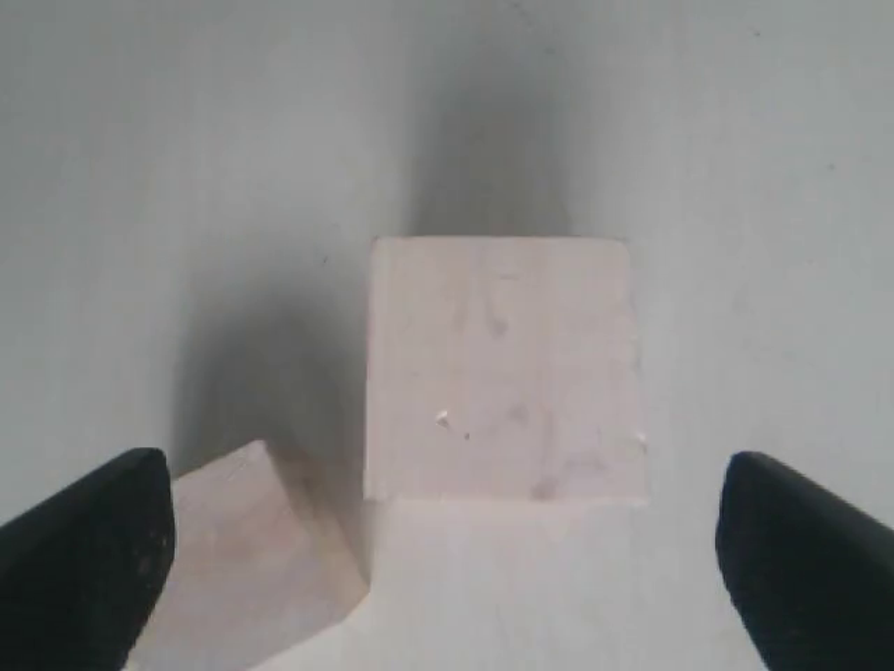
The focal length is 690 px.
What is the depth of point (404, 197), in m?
0.295
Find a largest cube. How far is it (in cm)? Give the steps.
Position in the image: (500, 380)
Edges: (370, 368), (636, 369)
Size in pixels = √((636 - 370)² + (369 - 368)²) = 266 px
Real size ≈ 7.6 cm
Depth = focal length × real size / size in pixels = 690 × 7.6 / 266 = 19.7 cm
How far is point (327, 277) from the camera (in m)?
0.289
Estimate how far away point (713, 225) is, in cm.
28.8
